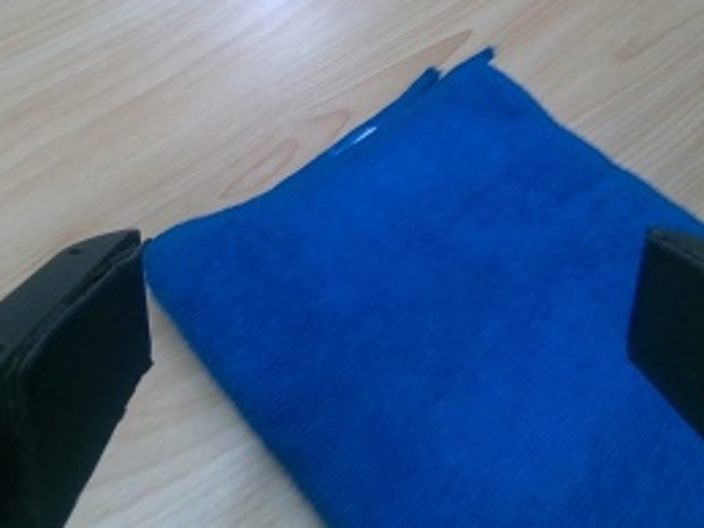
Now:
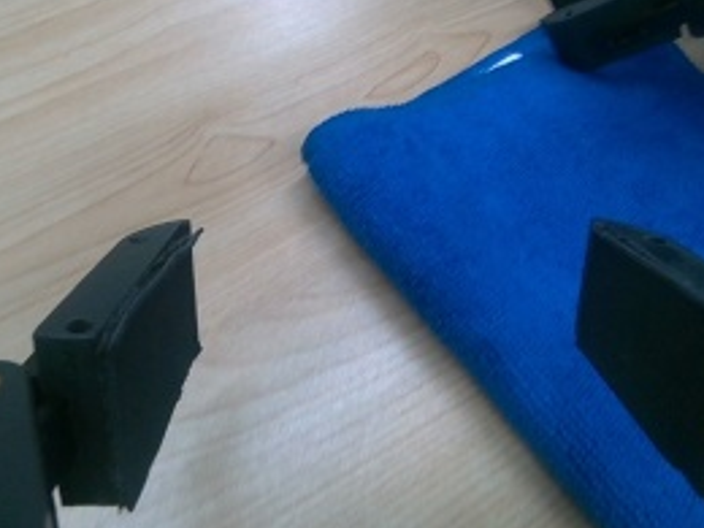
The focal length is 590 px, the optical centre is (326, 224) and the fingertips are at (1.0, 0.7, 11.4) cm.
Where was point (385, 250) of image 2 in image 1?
[208, 364]
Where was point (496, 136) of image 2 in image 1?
[343, 222]
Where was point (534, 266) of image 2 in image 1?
[364, 360]
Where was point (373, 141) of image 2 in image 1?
[200, 252]
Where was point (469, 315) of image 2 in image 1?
[279, 425]
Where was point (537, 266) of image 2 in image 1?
[367, 360]
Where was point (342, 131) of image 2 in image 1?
[170, 246]
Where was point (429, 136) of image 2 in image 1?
[269, 233]
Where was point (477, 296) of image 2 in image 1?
[289, 404]
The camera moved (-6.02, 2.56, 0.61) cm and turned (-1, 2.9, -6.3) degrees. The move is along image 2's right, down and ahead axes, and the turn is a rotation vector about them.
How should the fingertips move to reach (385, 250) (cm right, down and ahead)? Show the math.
In image 1: (208, 364)
Lens distortion: small
Without the rotation = (208, 364) rotated by (1, -2.9, 6.3) degrees = (163, 339)
Parallax in x = 163 - 385 = -222 px
Pixels from centre = 163 - 326 = -163 px
Depth = (focal length * move right - pixels from centre * move ahead) / parallax = (590 * (-6.02) - (-163) * 0.61) / (-222) = (-3551.8 - (-99.43)) / (-222) = -3452.37 / (-222) = 15.6 cm
Right of the camera = (x - centre x) * depth / focal length = (385 - 326) * 15.6 / 590 = 1.6 cm
Down from the camera = (y - centre y) * depth / focal length = (250 - 224) * 15.6 / 590 = 0.7 cm
Offset = (right, down, depth) - fingertips = (1.6, 0.7, 15.6) - (1.0, 0.7, 11.4) = (0.6, 0.0, 4.2) cm
Is that point where the fingertips would close? no
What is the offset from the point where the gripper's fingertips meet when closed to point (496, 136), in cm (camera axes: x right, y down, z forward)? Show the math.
In image 1: (343, 222)
Lens distortion: small
Without the rotation = (343, 222) rotated by (1, -2.9, 6.3) degrees = (314, 212)
Parallax in x = 314 - 496 = -182 px
Pixels from centre = 314 - 326 = -12 px
Depth = (focal length * move right - pixels from centre * move ahead) / parallax = (590 * (-6.02) - (-12) * 0.61) / (-182) = (-3551.8 - (-7.32)) / (-182) = -3544.48 / (-182) = 19.5 cm
Right of the camera = (x - centre x) * depth / focal length = (496 - 326) * 19.5 / 590 = 5.6 cm
Down from the camera = (y - centre y) * depth / focal length = (136 - 224) * 19.5 / 590 = -2.9 cm
Offset = (right, down, depth) - fingertips = (5.6, -2.9, 19.5) - (1.0, 0.7, 11.4) = (4.6, -3.6, 8.1) cm
Is that point where the fingertips would close? no
